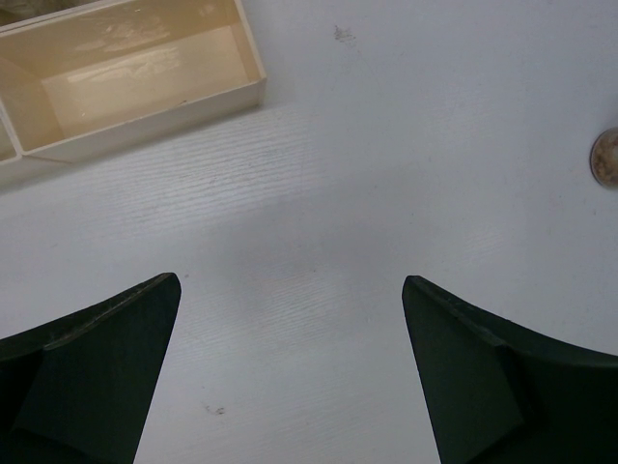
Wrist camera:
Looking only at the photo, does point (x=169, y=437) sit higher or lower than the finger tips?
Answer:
lower
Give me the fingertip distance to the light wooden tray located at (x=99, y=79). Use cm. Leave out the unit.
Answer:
26.4
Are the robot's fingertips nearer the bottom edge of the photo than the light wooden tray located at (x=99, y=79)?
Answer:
yes
